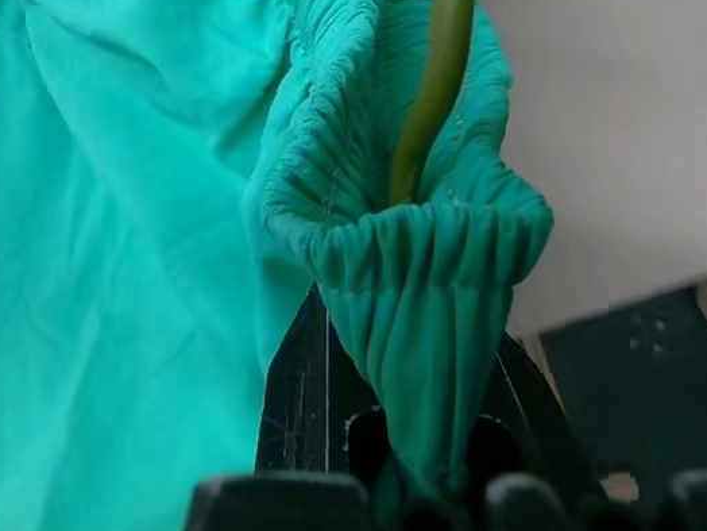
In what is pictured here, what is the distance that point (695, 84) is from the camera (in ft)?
0.743

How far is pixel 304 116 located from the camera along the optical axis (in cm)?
7.3

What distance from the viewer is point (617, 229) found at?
0.216m

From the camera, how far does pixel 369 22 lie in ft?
0.272

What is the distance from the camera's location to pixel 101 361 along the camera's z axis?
0.142 meters

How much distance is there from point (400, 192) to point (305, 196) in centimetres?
1.4

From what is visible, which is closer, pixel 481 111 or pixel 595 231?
pixel 481 111

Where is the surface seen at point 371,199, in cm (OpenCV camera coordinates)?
(0.3, -0.9, 7.5)

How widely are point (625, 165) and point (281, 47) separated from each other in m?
0.164

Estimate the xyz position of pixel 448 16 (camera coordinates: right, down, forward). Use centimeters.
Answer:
(1.2, -3.0, 6.3)

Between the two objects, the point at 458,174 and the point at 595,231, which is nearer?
the point at 458,174

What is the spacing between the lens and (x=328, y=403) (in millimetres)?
61

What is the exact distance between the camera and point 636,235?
0.710 feet

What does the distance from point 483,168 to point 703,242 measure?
0.649 ft

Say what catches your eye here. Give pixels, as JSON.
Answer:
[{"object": "thin olive-gold wire hanger", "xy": [437, 54]}]

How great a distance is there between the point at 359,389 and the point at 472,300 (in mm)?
16

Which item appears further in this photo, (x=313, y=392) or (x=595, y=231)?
(x=595, y=231)

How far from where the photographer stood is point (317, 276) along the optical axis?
0.060 m
